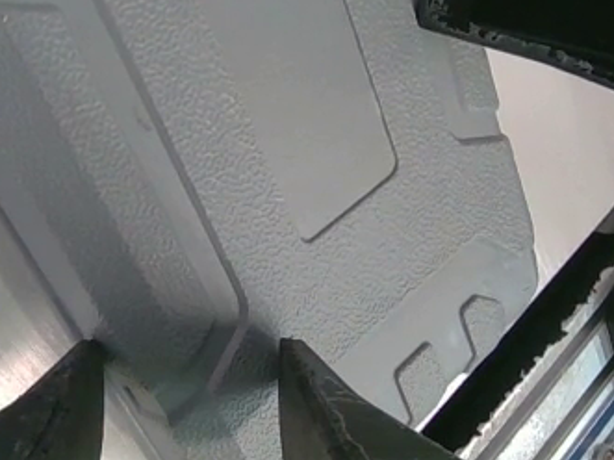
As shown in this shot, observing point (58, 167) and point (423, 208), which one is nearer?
point (58, 167)

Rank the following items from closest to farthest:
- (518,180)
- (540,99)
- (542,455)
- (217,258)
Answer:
1. (217,258)
2. (518,180)
3. (540,99)
4. (542,455)

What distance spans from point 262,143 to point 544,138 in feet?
0.575

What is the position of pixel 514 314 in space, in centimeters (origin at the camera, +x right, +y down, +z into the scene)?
(5.4, 2.3, 20.1)

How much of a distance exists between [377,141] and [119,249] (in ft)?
0.205

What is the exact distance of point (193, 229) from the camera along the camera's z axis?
13.1 cm

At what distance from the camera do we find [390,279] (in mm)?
167

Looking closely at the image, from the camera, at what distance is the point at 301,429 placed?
111mm

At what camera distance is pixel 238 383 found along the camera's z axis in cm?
14.2

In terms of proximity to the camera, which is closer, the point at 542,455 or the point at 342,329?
the point at 342,329

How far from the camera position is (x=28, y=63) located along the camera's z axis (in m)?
0.109

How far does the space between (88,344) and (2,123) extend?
0.047m

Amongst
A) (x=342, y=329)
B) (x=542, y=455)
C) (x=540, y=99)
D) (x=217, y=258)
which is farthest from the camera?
(x=542, y=455)

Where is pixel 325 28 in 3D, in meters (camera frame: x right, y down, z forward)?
(0.003, -0.039, 0.145)

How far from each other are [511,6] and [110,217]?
0.092 metres

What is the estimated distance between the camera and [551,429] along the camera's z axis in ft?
1.039

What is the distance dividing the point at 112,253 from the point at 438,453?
65mm

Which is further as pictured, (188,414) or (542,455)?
(542,455)

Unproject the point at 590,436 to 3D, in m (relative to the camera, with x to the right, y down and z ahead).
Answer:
(0.125, 0.093, 0.337)

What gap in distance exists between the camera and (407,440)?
0.094 metres

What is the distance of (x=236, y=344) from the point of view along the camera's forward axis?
141 mm

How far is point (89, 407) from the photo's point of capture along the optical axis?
12.1 centimetres

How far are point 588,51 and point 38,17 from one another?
0.348 feet
